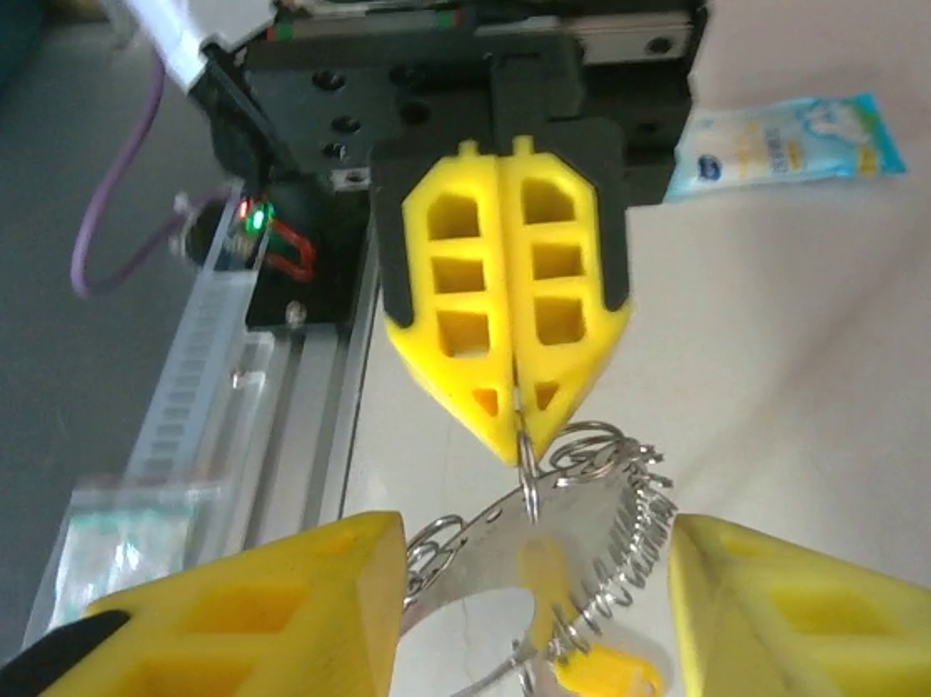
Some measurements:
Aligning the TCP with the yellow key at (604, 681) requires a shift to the right.
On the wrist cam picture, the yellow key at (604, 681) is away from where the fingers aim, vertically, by 8 in down.
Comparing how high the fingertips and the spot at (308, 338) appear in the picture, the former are lower.
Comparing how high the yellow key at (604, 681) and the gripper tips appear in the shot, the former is lower.
